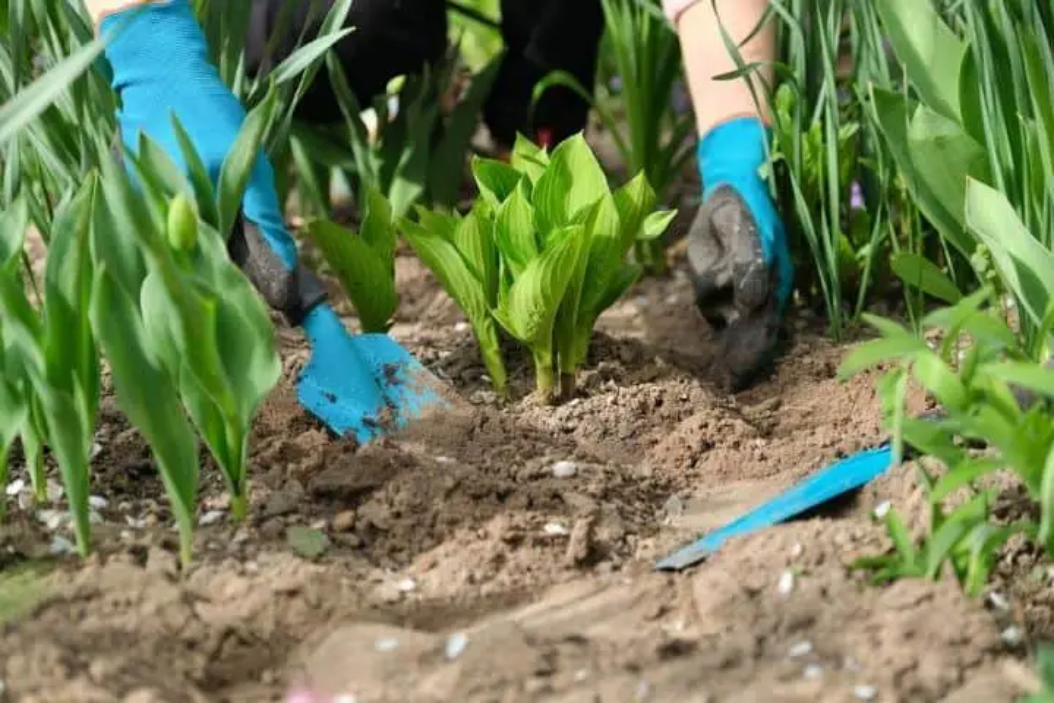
- Please check if the green seedling sprout seen at (540, 252)'s width goes beyond 0.1 m.
- Yes.
